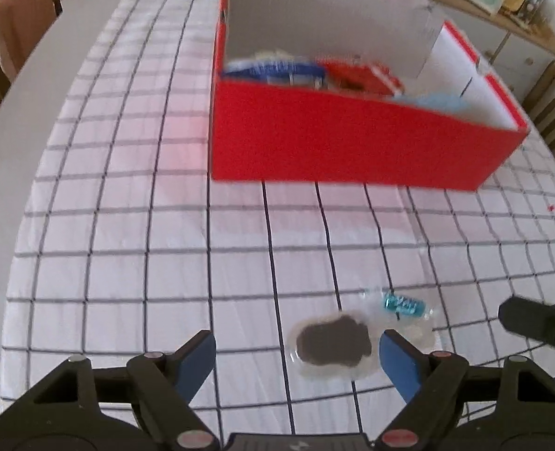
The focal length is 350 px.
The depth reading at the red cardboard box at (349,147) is 26 centimetres.
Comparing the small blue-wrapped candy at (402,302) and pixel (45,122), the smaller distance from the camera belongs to the small blue-wrapped candy at (402,302).
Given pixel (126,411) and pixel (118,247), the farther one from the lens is pixel (118,247).
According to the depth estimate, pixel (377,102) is 22 centimetres from the camera.
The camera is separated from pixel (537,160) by 40 centimetres.
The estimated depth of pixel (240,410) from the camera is 20 centimetres.
